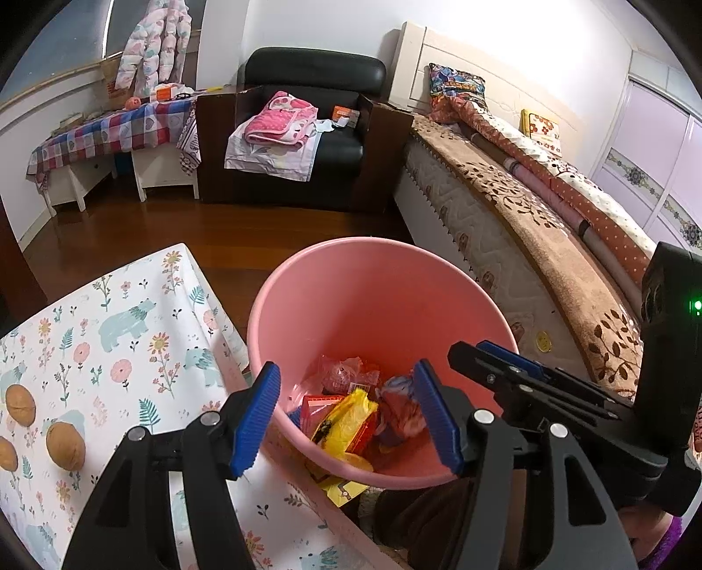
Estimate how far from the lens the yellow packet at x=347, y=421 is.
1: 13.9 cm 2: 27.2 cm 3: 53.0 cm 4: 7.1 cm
2: 27.2 cm
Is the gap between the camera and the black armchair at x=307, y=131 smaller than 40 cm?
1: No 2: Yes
1: No
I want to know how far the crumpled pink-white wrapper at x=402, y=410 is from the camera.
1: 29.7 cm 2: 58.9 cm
1: 29.7 cm
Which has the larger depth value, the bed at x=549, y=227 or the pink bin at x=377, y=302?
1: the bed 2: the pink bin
1: the bed
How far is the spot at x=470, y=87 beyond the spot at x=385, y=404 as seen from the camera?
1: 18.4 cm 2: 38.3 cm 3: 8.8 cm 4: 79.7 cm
4: 79.7 cm
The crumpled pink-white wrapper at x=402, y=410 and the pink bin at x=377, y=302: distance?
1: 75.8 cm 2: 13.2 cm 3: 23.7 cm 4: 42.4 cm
2: 13.2 cm
